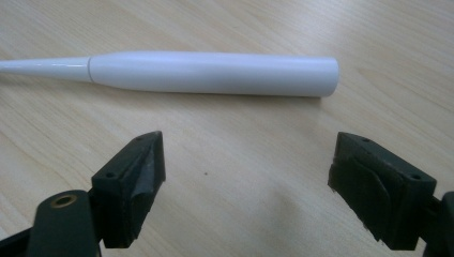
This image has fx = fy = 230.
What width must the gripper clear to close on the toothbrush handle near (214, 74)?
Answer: 0.9 inches
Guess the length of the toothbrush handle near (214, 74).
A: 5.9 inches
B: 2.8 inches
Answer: A
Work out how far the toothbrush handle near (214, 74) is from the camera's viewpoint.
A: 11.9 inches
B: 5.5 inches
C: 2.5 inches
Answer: B
